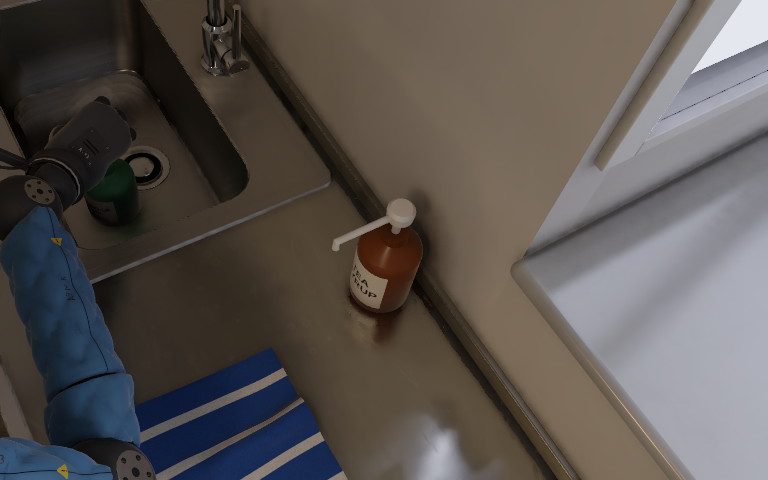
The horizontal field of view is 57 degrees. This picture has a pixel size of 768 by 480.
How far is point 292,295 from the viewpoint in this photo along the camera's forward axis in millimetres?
878

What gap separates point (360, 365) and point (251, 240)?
0.710 ft

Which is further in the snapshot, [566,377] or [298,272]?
[298,272]

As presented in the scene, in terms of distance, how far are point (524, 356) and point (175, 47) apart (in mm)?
689

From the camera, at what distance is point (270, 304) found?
86.7cm

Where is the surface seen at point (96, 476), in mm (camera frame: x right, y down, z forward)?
(-225, 185, 559)

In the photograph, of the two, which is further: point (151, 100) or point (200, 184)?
point (151, 100)

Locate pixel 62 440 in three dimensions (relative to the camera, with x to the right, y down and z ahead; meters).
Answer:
(-0.275, 0.172, 0.610)

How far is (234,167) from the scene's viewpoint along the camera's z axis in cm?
102.0

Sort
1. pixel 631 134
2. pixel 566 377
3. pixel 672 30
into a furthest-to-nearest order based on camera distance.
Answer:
pixel 566 377
pixel 631 134
pixel 672 30

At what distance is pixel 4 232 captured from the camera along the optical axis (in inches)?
27.30

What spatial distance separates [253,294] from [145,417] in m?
0.188

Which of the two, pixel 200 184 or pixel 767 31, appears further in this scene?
pixel 200 184

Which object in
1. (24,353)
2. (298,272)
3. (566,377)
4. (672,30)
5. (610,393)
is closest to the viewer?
(672,30)

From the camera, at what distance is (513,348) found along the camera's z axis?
795mm

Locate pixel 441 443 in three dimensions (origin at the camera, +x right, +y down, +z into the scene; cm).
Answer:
(6.5, 23.0, 80.6)

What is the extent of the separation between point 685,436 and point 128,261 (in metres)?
0.640

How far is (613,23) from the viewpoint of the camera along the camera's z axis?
498 millimetres

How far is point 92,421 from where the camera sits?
23.78 inches

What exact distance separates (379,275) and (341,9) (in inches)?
12.26

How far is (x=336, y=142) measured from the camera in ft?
3.228

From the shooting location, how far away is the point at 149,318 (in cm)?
83.5

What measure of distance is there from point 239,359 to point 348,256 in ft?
0.637
